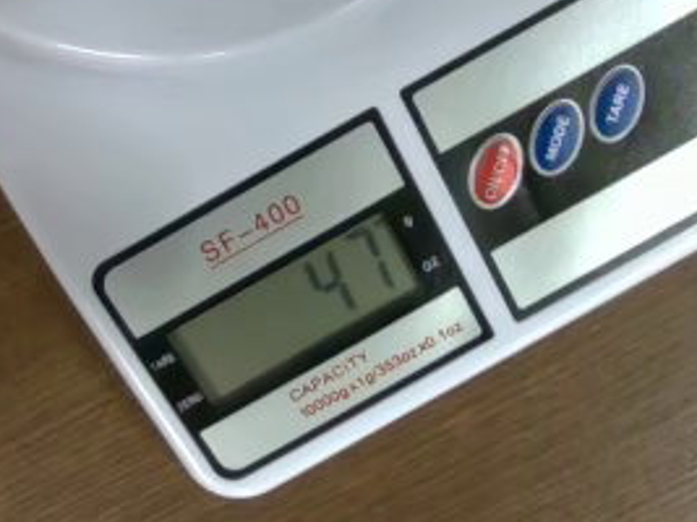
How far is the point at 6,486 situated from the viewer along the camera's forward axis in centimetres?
19.9

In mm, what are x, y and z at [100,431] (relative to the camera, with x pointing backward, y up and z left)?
(-199, -41, 59)

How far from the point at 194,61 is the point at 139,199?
0.030 meters

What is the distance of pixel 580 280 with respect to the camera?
186 millimetres

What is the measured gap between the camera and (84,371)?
19.8 cm

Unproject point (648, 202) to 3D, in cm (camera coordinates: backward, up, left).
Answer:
(-18.4, 1.2, -6.5)

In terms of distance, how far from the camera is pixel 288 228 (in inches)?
6.96

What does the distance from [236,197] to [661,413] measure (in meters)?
0.116

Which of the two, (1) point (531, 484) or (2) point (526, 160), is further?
(1) point (531, 484)

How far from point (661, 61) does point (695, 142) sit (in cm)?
1.9

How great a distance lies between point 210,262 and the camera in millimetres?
176

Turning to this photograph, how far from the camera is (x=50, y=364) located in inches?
7.77

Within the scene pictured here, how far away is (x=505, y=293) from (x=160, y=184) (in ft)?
0.250

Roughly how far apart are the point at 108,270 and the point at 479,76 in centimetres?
8.5

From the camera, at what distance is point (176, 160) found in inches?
6.74

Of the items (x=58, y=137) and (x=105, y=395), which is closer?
(x=58, y=137)

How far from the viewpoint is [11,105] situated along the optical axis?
0.547ft

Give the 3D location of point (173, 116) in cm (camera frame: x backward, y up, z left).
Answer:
(-17.0, 2.8, 3.4)

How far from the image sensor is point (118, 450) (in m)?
0.200

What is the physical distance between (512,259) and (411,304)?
2.4cm

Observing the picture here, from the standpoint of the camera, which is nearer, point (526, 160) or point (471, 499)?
point (526, 160)
